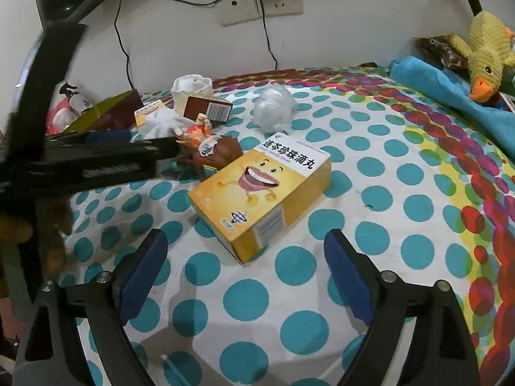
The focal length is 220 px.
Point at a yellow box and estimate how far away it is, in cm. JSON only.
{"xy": [255, 197], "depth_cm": 12.4}
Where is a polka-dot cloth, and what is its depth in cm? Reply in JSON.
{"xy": [420, 194], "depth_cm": 12.3}
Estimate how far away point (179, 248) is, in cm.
14.2
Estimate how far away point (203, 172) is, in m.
0.17
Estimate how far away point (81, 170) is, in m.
0.09
